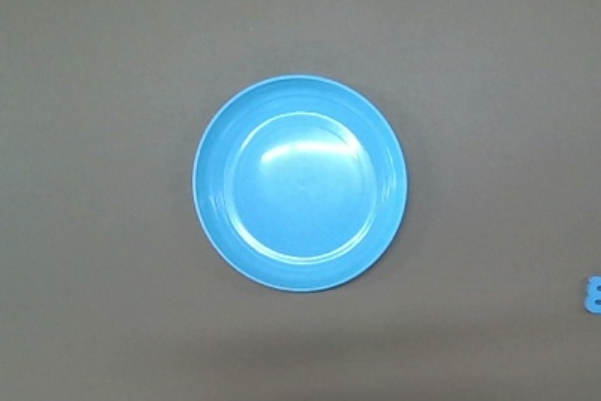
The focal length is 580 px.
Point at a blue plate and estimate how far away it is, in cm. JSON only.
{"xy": [301, 168], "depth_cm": 55.1}
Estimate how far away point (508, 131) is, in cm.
55.4
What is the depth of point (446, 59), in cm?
54.4
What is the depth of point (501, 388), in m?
0.588
